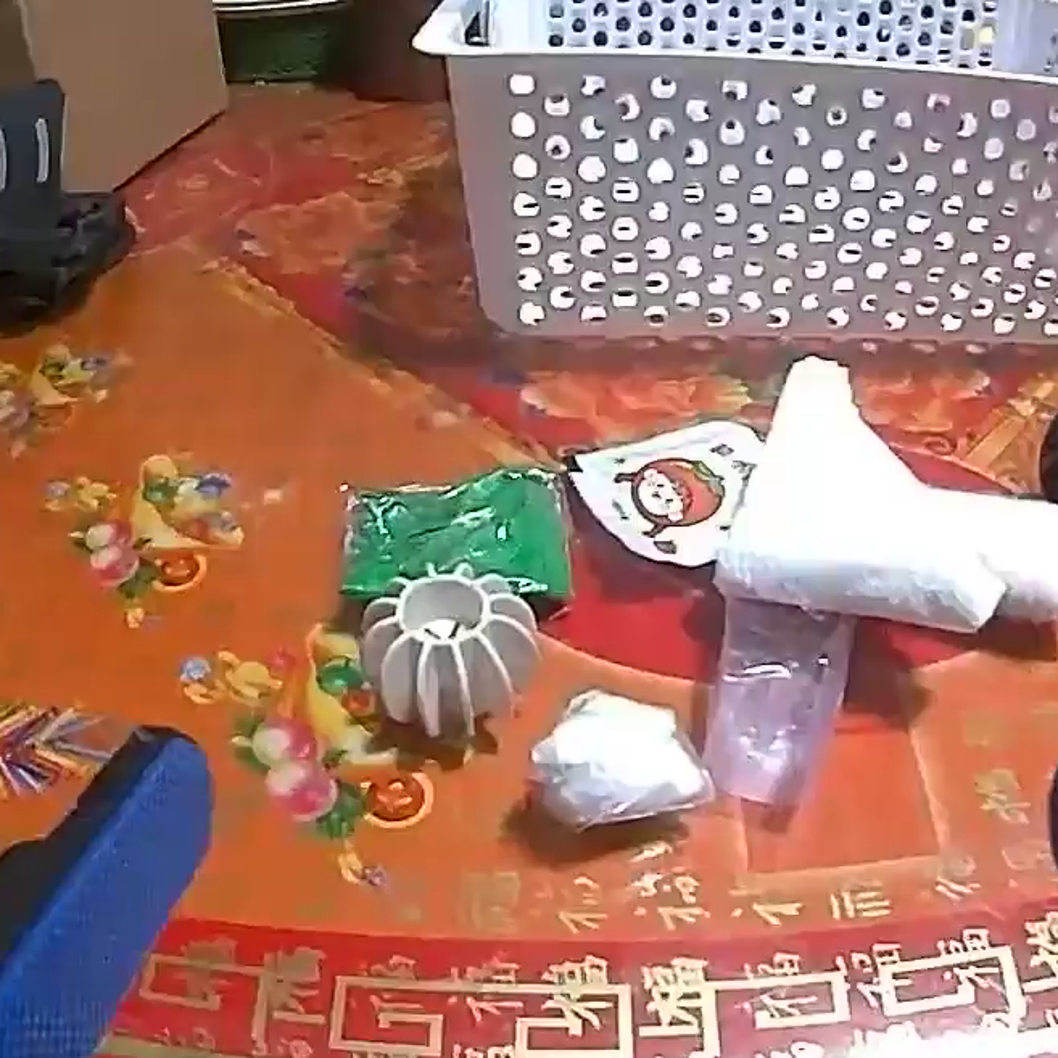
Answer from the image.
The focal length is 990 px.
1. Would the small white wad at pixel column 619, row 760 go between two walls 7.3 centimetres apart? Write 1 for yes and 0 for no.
1
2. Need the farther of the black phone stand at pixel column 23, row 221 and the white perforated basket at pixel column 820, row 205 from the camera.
The black phone stand lies farther out.
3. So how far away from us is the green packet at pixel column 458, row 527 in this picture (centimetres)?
Maybe 28.4 centimetres.
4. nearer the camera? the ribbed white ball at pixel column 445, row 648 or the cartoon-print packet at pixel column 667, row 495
It looks like the ribbed white ball is nearer.
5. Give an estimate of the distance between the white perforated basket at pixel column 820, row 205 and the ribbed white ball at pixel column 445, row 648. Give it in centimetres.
20.3 centimetres or so.
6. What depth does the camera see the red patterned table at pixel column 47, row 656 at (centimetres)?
Around 25.3 centimetres.
